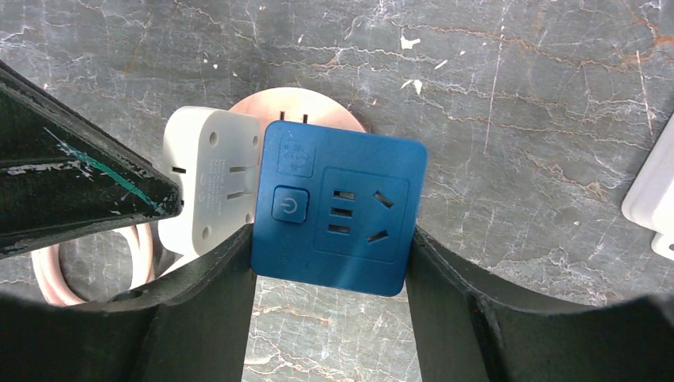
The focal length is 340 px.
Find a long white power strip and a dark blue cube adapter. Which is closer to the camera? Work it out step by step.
Long white power strip: at (649, 199), depth ≈ 17.4 cm
Dark blue cube adapter: at (342, 177), depth ≈ 12.2 cm
Compare the depths: 12.2 < 17.4
Closer: dark blue cube adapter
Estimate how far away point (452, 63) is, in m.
0.196
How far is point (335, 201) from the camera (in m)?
0.123
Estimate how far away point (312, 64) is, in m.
0.206
